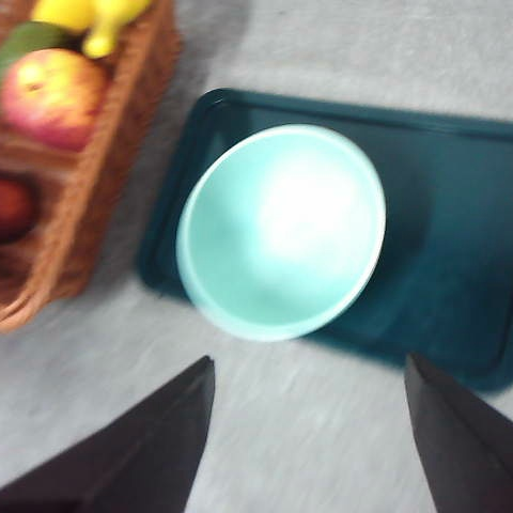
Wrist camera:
Sideways move to line up with the dark tray located at (473, 186), please. Give it in millimetres.

102 mm to the right

Should the hand be moved left or right to match up with the teal bowl located at (281, 229)?

left

Would you say the basket located at (11, 280) is less than 780 mm from the gripper's fingertips? Yes or no?

yes

80 mm forward along the gripper axis — would that still leave it short of the dark tray located at (473, 186)? Yes or no?

yes

